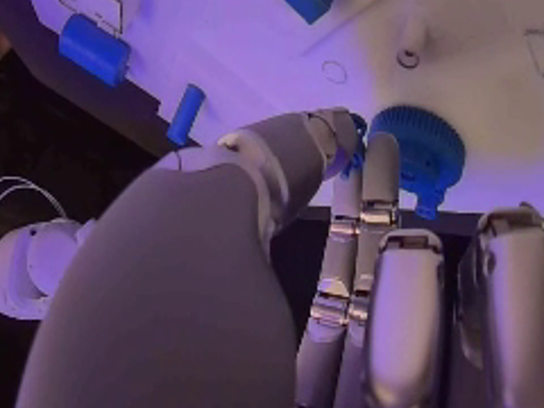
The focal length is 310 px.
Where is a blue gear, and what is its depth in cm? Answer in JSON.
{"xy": [431, 153], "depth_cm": 15.2}
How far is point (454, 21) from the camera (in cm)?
9.5
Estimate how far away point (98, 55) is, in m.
0.222
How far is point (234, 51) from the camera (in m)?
0.184
